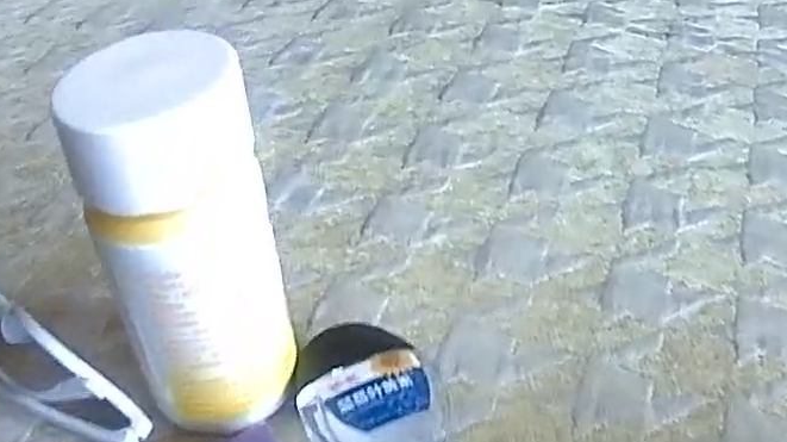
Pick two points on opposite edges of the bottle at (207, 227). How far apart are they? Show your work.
Physical size ≈ 4.2 cm
Endpoints: (96, 250), (269, 216)
Size in pixels = √((269 − 96)² + (250 − 216)²) = 176 px
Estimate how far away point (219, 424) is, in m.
0.236
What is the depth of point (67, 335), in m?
0.272
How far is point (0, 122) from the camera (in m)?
0.371
